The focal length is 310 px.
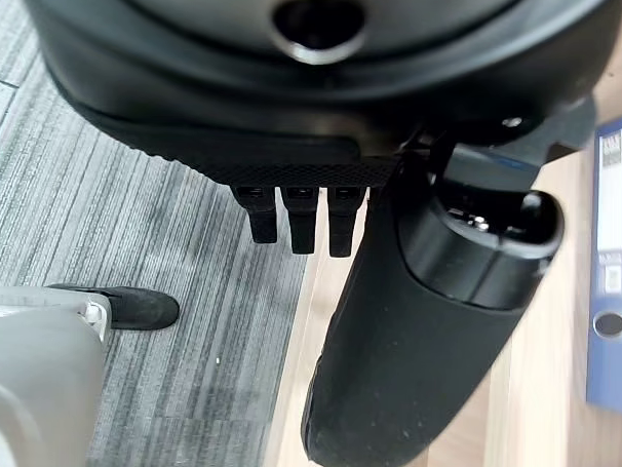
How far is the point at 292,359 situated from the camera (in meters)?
0.581

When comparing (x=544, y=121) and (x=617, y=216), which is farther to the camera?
(x=617, y=216)

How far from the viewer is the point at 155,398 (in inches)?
20.72

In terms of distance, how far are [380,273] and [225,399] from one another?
1.964ft

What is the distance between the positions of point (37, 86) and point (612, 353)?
827mm

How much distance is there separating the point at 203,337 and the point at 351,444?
0.533 meters

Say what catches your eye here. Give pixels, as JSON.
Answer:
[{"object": "blue folder", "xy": [613, 259]}]

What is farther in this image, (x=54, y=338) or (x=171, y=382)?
(x=171, y=382)

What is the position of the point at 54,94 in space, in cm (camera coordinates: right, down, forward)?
(-41.5, -22.5, 53.8)

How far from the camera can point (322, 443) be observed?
8.9 centimetres

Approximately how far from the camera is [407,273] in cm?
5.9

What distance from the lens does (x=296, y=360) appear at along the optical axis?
57.1cm

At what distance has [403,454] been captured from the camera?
8.1 centimetres

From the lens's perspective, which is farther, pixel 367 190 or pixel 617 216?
pixel 617 216

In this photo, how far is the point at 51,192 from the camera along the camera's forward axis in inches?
20.39

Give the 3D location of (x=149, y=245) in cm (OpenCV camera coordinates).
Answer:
(-27.5, 2.2, 55.2)

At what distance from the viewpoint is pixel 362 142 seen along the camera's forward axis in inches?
2.37

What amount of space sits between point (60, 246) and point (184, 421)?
1.135 feet
